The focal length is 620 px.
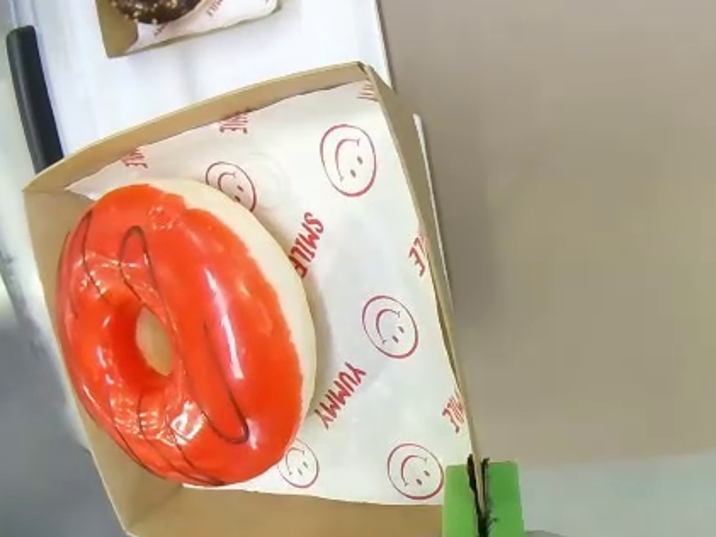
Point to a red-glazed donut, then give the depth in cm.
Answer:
(184, 335), 14.8 cm

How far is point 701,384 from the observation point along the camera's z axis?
42.7cm

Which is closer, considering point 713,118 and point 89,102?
point 713,118

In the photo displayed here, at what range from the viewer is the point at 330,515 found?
194mm

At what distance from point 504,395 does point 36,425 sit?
1992 mm

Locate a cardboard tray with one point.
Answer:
(395, 130)

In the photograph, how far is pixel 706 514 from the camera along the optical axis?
1250 millimetres

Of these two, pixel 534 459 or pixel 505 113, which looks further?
pixel 534 459

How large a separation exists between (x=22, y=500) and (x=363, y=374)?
2.589 m

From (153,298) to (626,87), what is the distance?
0.337 meters

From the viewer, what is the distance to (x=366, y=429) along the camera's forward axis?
0.181 meters

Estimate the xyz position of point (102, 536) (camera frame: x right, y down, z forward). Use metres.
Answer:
(-1.018, 1.004, 2.099)

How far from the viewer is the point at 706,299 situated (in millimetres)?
403

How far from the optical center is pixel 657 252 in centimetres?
40.0

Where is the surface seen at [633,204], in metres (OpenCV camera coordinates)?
(0.187, -0.047, 0.393)

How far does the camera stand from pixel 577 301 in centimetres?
42.7

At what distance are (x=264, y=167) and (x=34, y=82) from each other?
0.156m

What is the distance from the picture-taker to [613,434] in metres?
0.462

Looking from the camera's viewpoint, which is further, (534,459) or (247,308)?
(534,459)
